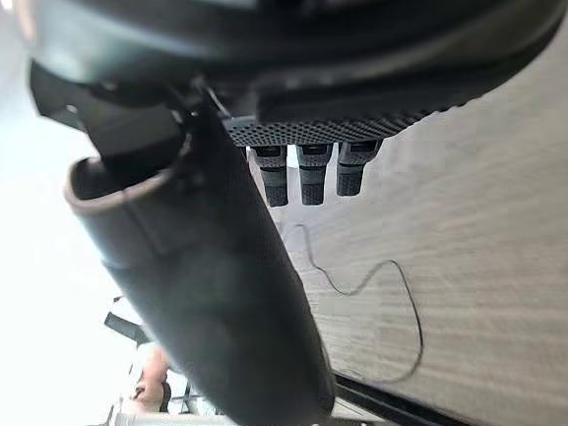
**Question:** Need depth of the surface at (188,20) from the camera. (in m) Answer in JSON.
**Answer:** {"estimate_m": 0.043}

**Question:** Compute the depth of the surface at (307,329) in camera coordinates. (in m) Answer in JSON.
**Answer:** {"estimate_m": 0.068}

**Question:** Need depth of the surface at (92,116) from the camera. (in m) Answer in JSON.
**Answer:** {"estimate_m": 0.049}

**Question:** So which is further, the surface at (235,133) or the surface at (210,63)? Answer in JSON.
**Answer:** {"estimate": "surface at (235,133)"}

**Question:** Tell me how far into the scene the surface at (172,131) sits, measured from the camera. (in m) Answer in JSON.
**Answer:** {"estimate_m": 0.050}

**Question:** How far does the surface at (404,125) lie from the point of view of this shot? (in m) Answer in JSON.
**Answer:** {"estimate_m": 0.076}

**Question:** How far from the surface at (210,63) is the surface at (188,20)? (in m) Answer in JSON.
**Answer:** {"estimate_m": 0.006}

